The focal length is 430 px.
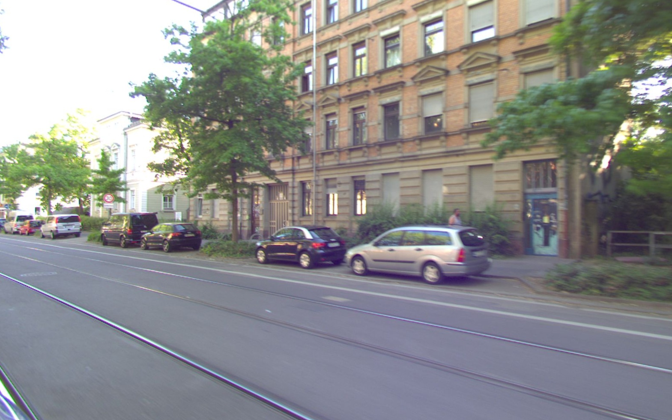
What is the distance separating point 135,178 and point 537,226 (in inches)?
1444

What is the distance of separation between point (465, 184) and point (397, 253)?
7.31 meters

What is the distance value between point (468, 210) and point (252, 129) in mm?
10357

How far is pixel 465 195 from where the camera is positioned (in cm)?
1751

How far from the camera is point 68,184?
4254 centimetres

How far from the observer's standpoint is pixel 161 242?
21.6 m

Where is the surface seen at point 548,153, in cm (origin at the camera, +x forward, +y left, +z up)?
(1521, -775, 199)

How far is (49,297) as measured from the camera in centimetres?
854

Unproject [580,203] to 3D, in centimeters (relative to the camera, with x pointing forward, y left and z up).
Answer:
(1450, -852, 23)

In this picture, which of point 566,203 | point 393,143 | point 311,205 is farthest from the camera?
point 311,205

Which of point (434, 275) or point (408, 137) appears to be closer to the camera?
point (434, 275)

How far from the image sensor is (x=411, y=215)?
17.7 m

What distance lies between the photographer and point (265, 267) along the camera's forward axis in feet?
51.8

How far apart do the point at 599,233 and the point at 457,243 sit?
22.2 ft

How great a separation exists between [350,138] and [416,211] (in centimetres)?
630

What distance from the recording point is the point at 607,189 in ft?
57.8

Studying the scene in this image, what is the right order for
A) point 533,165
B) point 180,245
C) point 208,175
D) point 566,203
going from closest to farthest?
point 566,203 → point 533,165 → point 208,175 → point 180,245

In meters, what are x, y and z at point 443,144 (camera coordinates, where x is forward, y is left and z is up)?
(18.23, -4.68, 2.73)

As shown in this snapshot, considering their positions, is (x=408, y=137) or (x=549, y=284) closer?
(x=549, y=284)

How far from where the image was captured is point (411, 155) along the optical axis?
19.4 metres

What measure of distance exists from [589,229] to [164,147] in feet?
102

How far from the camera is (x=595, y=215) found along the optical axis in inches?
579

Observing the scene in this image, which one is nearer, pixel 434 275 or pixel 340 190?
pixel 434 275
